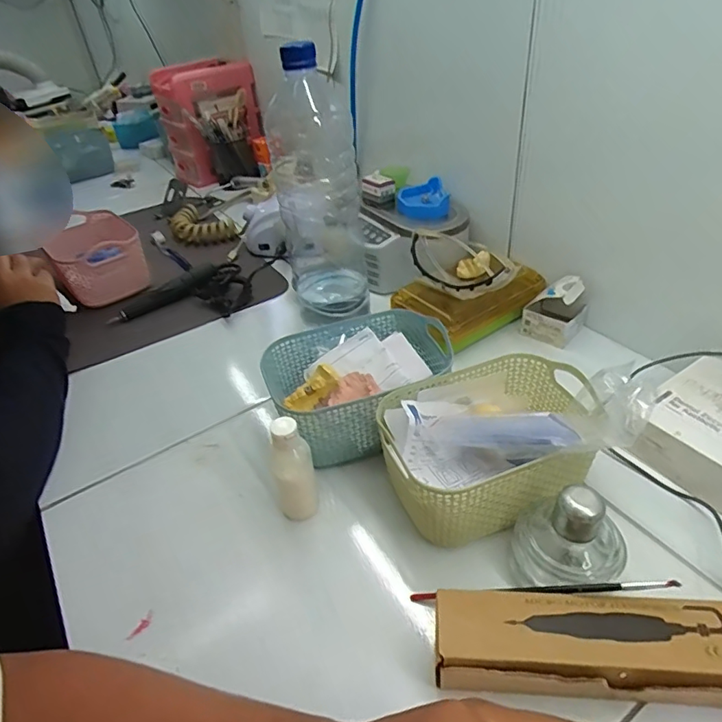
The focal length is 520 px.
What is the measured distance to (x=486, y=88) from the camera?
2.746ft

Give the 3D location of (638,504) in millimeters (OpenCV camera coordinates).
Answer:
(243, 125, 456)

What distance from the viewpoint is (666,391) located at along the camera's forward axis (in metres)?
0.465

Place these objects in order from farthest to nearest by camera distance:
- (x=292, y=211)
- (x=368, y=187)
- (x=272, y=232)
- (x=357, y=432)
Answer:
1. (x=272, y=232)
2. (x=368, y=187)
3. (x=292, y=211)
4. (x=357, y=432)

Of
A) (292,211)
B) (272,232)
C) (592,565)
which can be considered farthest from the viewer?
(272,232)

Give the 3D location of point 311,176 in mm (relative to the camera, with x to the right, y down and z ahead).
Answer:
(-54, -200, 564)

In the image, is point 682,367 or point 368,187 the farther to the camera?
point 368,187

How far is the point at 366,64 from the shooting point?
30.34 inches

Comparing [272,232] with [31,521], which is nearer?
[31,521]

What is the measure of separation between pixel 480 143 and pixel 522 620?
780mm

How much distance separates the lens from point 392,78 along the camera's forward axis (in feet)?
2.613

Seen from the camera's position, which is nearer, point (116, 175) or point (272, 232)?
point (272, 232)

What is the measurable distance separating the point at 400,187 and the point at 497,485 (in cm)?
48.3

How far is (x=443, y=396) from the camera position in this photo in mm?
464

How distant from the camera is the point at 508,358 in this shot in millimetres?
467

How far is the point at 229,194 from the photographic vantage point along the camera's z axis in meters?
1.053

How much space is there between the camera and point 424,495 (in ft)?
1.212

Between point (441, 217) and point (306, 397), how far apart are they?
33.4cm

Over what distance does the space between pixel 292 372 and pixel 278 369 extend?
19 mm

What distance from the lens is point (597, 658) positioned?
308 mm

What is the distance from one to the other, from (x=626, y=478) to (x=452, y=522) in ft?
0.606

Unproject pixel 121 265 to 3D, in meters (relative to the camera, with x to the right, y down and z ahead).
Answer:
(-0.340, -0.136, 0.740)

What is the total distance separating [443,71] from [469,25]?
7.0 centimetres
